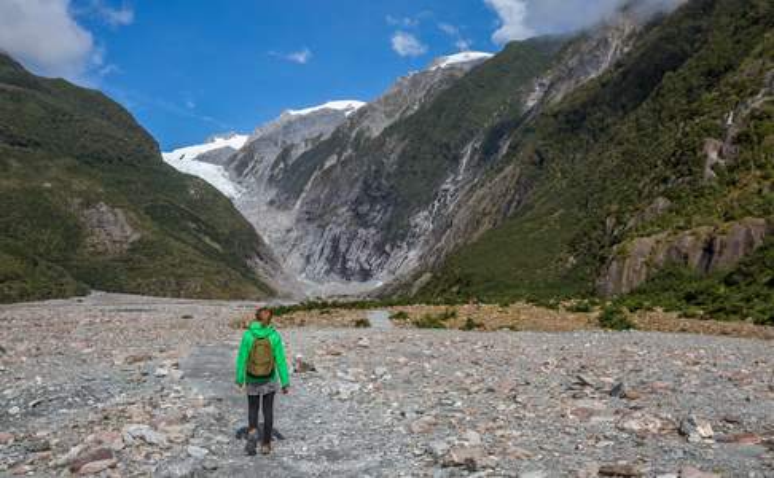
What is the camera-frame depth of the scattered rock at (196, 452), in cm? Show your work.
Edges: (186, 448), (207, 454)
Physical size across the view ≈ 35.0 cm
Size in pixels = √((207 − 186)² + (454 − 448)²) = 22 px
Focal length ≈ 730 px
Depth = focal length × physical size ÷ size in pixels = 730 × 35.0 ÷ 22 = 1161.4 cm
